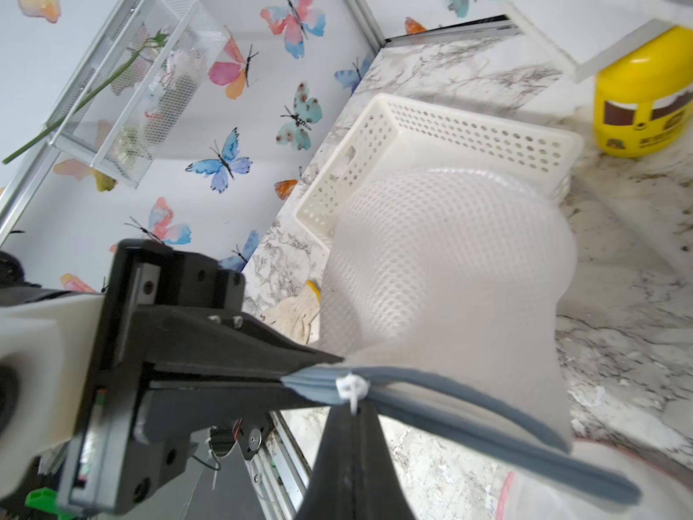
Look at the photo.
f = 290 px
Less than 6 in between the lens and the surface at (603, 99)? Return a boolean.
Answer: False
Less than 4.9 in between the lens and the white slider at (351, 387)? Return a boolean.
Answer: True
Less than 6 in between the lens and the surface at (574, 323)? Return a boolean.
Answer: False
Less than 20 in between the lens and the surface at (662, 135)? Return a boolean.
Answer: True
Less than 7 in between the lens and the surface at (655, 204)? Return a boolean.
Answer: False
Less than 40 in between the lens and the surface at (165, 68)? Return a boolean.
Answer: True
